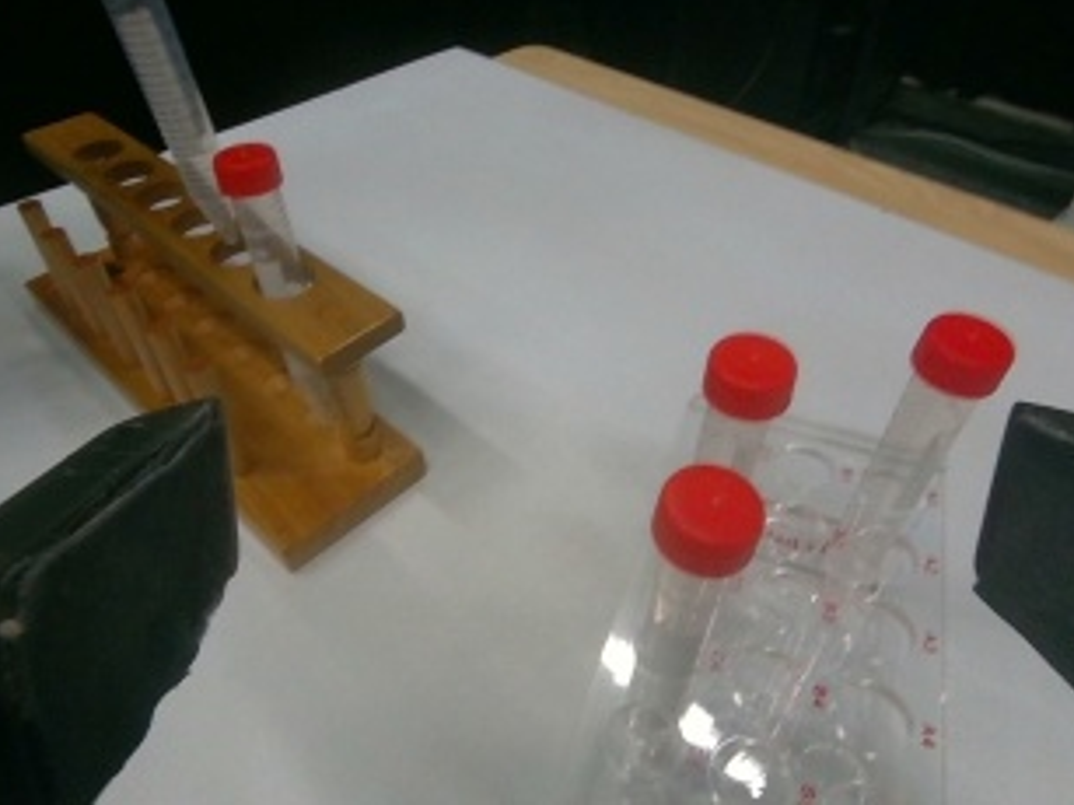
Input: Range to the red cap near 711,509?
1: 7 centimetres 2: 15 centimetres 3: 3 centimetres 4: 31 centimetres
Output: 2
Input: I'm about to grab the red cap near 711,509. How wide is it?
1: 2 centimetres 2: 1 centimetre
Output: 1
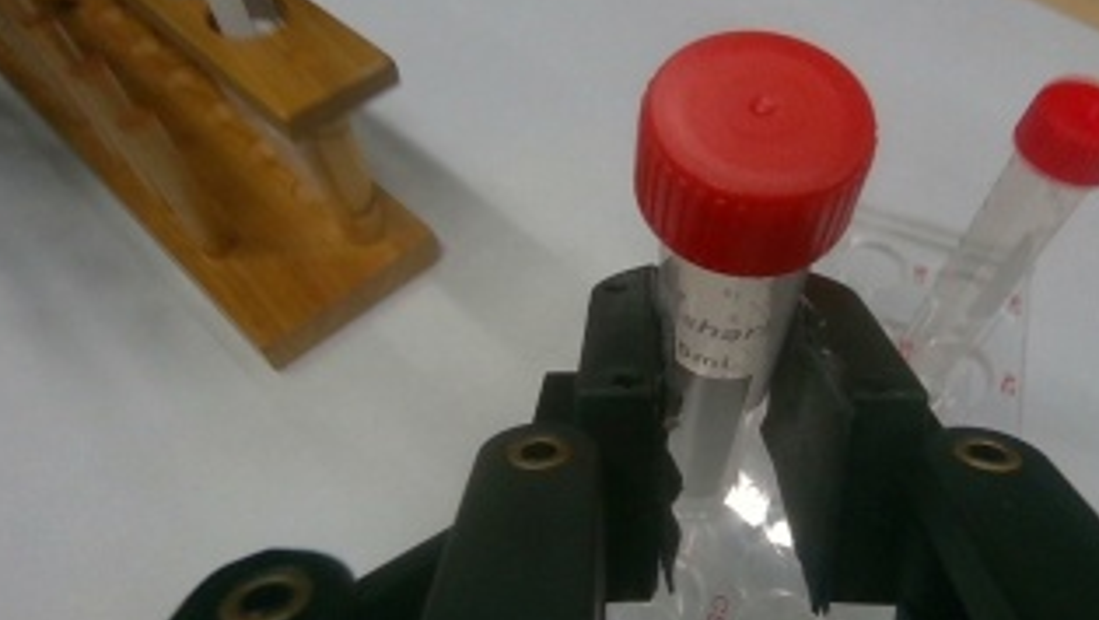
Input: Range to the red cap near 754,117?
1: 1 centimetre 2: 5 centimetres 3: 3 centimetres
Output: 2
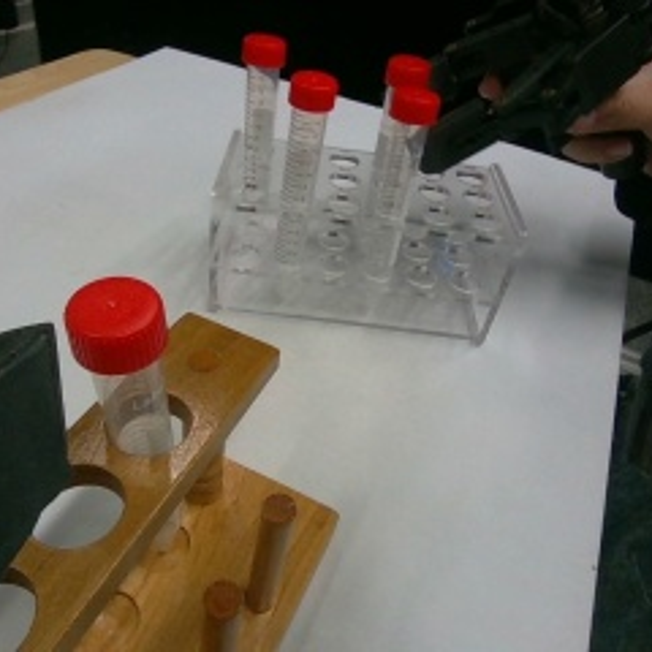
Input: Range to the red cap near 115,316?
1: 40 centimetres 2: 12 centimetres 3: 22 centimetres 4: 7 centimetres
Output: 2
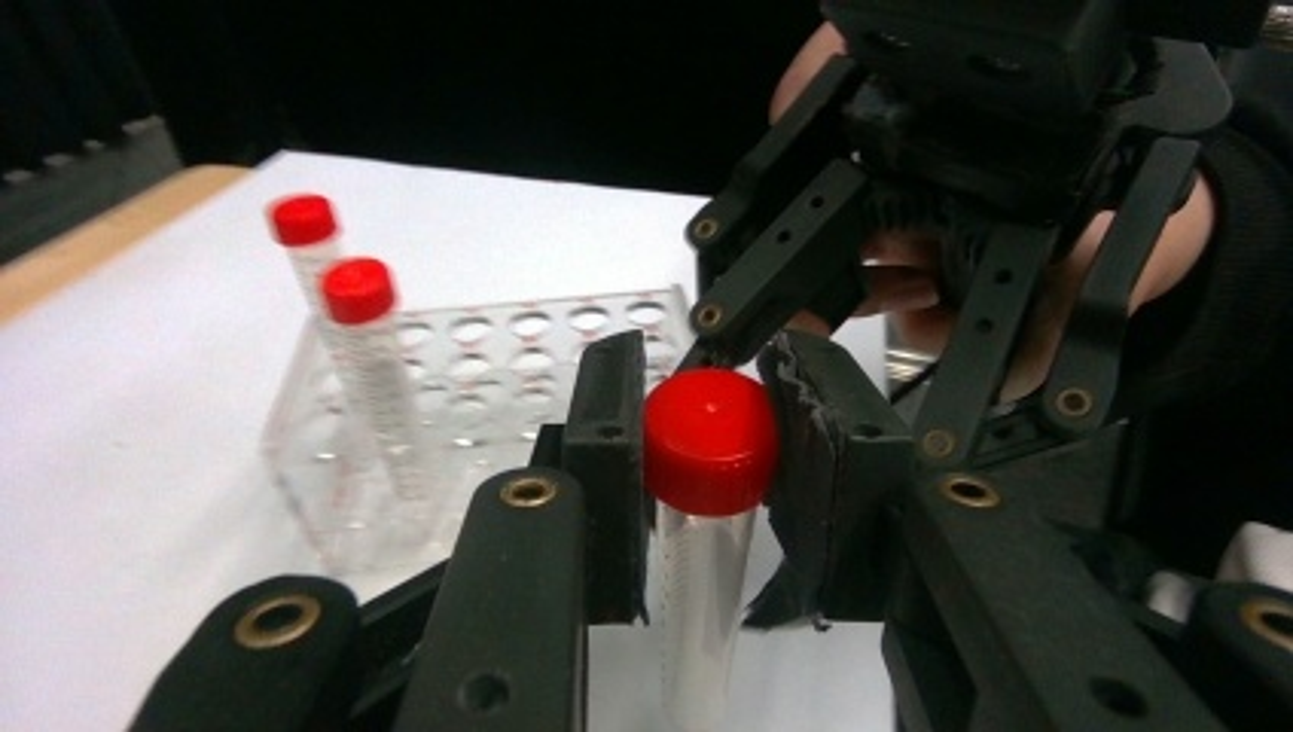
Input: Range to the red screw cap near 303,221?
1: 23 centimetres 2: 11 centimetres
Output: 1
